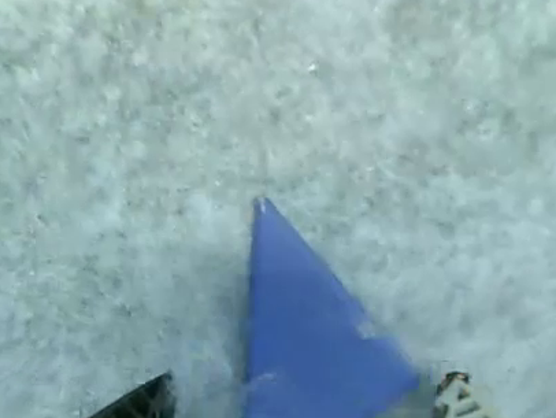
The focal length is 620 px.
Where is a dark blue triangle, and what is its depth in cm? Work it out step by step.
Position in the image: (307, 347)
Opposite edges: (245, 349), (413, 364)
Apparent span = sqrt((413 - 245)^2 + (364 - 349)^2) = 169 px
Real span: about 3.1 cm
Distance from the camera = focal length * real span / apparent span = 620 * 3.1 / 169 = 11.4 cm
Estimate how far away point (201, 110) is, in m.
0.111
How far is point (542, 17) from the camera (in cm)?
10.4
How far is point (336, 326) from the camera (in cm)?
11.3
